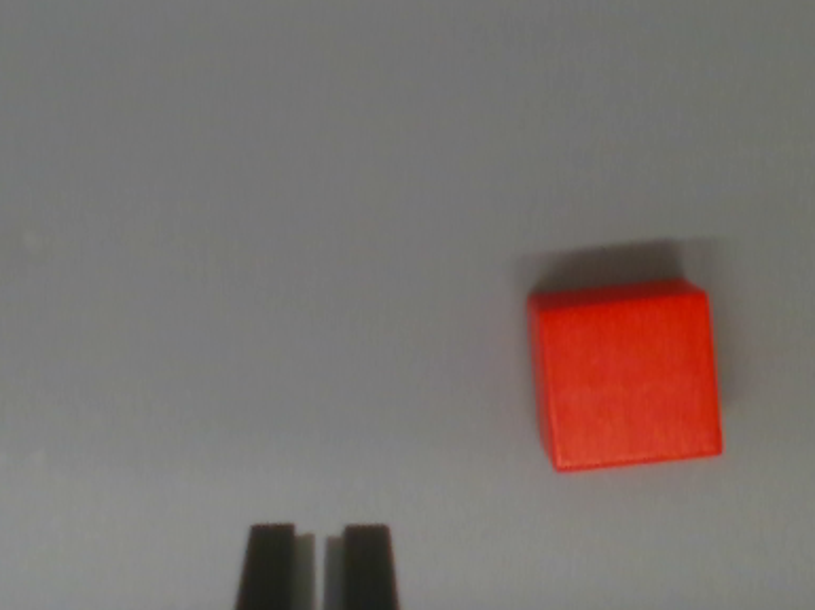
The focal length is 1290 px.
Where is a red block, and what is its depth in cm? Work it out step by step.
Location: (625, 373)
Edge pixels: (534, 383), (717, 365)
Apparent size = sqrt((717 - 534)^2 + (383 - 365)^2) = 184 px
Physical size ≈ 4.8 cm
Distance from the camera = focal length * physical size / apparent size = 1290 * 4.8 / 184 = 33.7 cm
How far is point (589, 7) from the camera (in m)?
0.352
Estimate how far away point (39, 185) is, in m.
0.353
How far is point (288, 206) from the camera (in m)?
0.356
